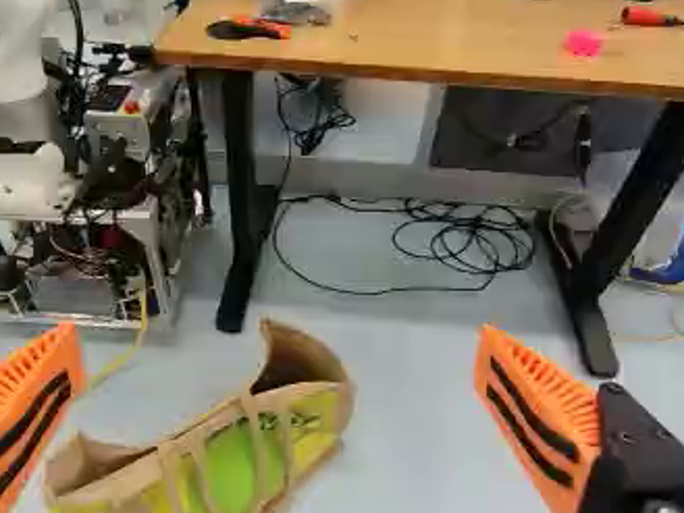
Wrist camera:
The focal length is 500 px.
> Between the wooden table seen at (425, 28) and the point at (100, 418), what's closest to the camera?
the wooden table seen at (425, 28)
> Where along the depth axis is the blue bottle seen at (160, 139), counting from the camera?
not in the image
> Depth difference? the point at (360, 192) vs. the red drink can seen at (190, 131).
no red drink can in this image
